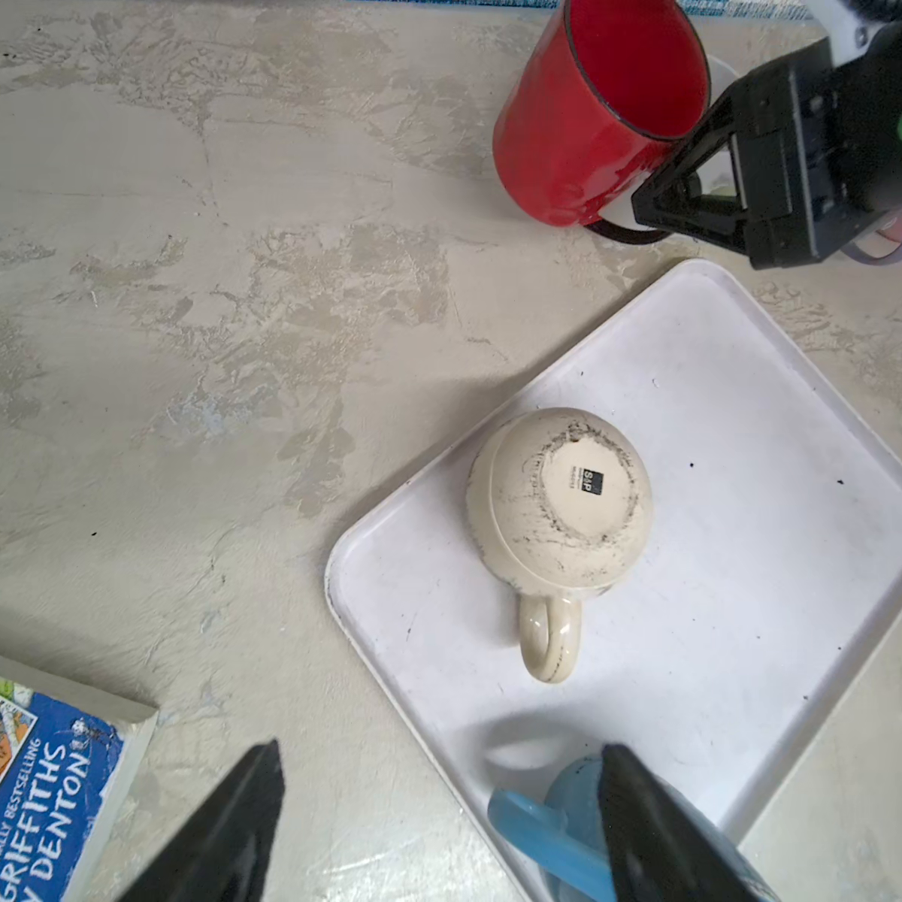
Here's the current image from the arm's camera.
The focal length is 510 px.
Quick one: down or up in the image to get the gripper clear of the red mug at [591, 116]?
down
Someone wants to drag the white tray at [801, 437] to the red mug at [591, 116]. Do they drag it right or left in the picture?
left
Relative to the gripper, is the cream mug at [561, 500] on the right?
yep
Relative to the photo, should the red mug at [591, 116] be pushed down or up so it arrives at the white tray at [801, 437]?
down
So to get the cream mug at [561, 500] to the white tray at [801, 437], are we moving it closer to the camera or farther from the camera?
farther
does moving the white tray at [801, 437] to the red mug at [591, 116] mean bringing it closer to the camera or farther from the camera?
closer
Picture-wise, does getting the red mug at [591, 116] to the cream mug at [561, 500] require moving it down or up?
down
